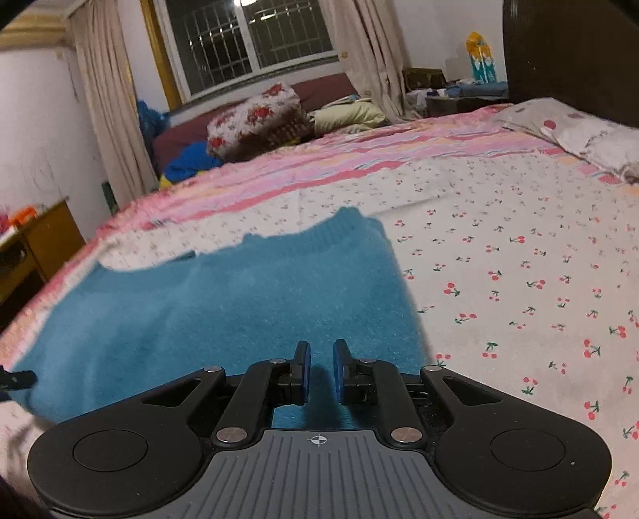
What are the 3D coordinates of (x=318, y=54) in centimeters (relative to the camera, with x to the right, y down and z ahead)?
(-1.2, -160.2, 173.8)

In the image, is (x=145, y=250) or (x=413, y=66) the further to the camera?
(x=413, y=66)

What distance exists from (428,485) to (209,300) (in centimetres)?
23.4

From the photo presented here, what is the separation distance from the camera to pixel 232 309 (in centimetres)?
22.8

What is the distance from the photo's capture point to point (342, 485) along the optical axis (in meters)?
0.042

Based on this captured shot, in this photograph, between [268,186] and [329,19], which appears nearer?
[268,186]

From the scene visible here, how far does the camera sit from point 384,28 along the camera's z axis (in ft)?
4.857

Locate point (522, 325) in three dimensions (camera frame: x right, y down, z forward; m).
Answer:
(0.142, 0.035, 0.171)

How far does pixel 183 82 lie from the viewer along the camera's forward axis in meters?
1.876

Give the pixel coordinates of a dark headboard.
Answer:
(570,55)

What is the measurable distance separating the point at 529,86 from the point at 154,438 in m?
1.460

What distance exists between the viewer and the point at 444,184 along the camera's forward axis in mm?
418

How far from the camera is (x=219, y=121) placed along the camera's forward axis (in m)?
1.488

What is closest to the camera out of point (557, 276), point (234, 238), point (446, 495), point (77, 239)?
point (446, 495)

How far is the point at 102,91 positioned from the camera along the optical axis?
149.4 centimetres

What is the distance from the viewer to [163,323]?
23.1 cm

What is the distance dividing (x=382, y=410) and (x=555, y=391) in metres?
0.141

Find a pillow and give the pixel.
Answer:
(575, 131)

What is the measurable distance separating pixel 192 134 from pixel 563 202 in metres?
2.188
